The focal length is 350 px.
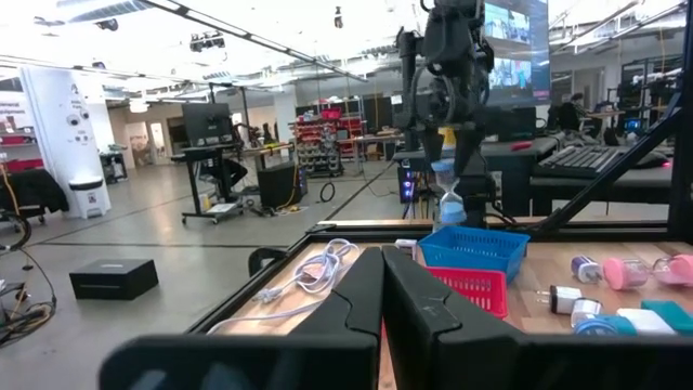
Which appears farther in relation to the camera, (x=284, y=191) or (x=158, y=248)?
(x=284, y=191)

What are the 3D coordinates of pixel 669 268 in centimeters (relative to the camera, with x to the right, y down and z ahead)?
(44.2, 9.6, 47.9)

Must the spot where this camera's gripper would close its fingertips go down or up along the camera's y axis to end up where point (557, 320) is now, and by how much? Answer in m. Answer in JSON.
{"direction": "down", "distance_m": 0.132}

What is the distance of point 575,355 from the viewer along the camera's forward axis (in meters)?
0.035

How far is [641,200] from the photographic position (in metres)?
0.833

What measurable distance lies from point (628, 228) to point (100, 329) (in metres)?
2.639

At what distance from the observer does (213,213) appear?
4201 millimetres

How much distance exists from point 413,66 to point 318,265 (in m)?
0.819

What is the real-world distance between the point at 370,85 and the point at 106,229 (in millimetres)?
4016

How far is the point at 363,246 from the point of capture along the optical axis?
75.3cm

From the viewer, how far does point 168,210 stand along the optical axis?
4943mm

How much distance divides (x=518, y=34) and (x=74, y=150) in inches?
214.68

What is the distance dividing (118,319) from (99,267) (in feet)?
2.171

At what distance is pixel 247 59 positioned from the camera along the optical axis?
5042 millimetres

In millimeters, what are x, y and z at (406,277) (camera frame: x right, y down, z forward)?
(13, 18, 80)

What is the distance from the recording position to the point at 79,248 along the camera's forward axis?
3691 mm

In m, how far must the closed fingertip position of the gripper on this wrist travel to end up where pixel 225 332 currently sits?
0.442

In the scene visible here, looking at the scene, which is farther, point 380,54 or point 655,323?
point 380,54

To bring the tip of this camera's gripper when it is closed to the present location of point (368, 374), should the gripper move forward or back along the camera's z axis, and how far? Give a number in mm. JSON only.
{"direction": "back", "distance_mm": 73}

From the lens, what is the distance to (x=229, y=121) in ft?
13.213

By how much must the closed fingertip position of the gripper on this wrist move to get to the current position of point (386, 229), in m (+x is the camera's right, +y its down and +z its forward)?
(0.074, 0.053, 0.709)

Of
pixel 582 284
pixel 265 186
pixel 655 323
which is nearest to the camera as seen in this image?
pixel 655 323

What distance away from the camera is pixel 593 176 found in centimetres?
85.7

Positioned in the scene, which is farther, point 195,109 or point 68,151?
point 68,151

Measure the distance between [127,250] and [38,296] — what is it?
915 millimetres

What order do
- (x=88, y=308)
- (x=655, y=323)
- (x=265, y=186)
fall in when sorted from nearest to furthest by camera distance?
1. (x=655, y=323)
2. (x=88, y=308)
3. (x=265, y=186)

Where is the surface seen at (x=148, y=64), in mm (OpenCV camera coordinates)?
(-2843, -1895, 4919)
